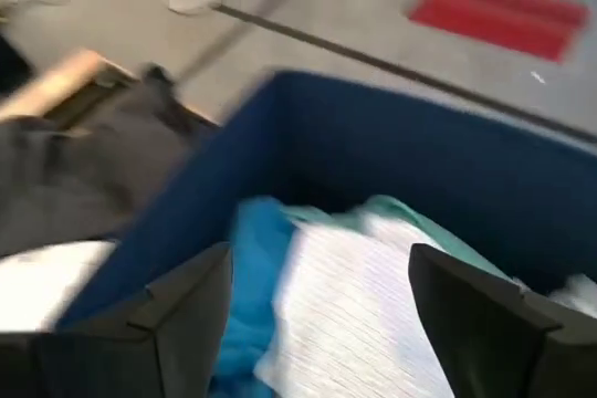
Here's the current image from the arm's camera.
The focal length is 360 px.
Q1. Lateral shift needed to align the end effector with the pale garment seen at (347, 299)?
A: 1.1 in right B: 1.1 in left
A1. A

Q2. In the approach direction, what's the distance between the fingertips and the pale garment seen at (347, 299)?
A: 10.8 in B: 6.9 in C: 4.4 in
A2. C

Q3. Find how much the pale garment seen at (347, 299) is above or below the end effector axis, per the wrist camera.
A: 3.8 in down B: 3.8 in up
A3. A

